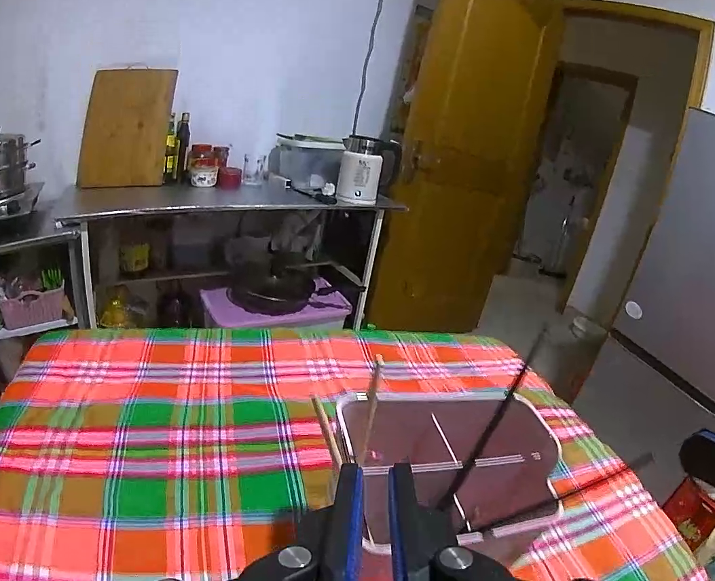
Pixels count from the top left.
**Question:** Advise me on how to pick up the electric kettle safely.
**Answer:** Hold it by its dark handle and keep it upright in case there is hot water inside.

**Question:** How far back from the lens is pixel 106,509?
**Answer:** Approximately 27 centimetres

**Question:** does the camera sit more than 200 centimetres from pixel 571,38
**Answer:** Yep

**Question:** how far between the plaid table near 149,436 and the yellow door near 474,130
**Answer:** Approximately 175 centimetres

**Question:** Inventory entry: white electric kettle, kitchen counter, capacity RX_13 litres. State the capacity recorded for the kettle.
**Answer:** The recorded capacity of the kettle is RX_13 litres.

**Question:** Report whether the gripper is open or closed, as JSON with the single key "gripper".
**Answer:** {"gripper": "open"}

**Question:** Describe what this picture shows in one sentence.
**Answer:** A gripper is held over a table with a bright plaid cloth and a plastic container holding thin sticks, in a room with a metal counter, kitchen items and an open wooden door.

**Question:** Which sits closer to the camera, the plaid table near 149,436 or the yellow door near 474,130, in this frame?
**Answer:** The plaid table

